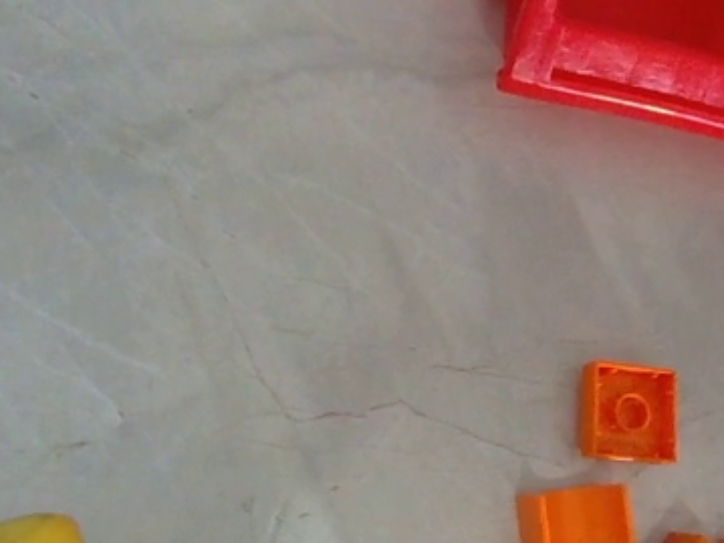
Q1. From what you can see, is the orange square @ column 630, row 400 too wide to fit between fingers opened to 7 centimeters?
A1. no

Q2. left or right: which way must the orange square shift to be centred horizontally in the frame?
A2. left

